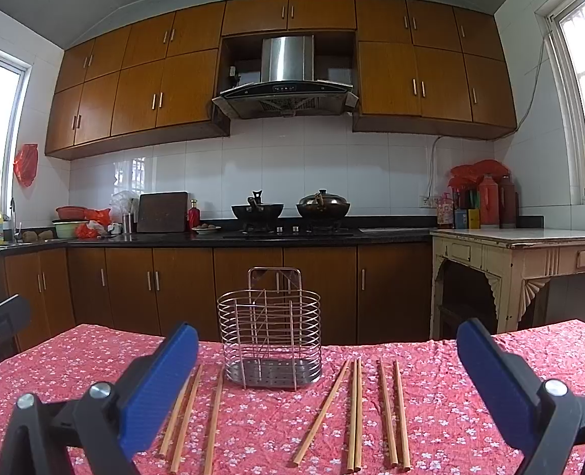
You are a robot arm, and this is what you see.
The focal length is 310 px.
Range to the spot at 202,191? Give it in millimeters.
2181mm.

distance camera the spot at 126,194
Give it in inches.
86.8in.

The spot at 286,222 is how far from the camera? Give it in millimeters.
1923mm.

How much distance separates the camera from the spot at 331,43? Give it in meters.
1.855m.

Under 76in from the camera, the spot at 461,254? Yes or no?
Yes.

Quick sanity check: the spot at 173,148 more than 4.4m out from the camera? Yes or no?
No.

